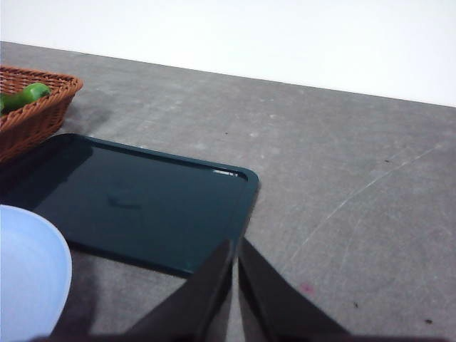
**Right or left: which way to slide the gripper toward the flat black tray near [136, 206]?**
left

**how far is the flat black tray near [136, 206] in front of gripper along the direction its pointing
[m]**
0.180 metres

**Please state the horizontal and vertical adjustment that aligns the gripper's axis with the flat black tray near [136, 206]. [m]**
left 0.097 metres; down 0.077 metres

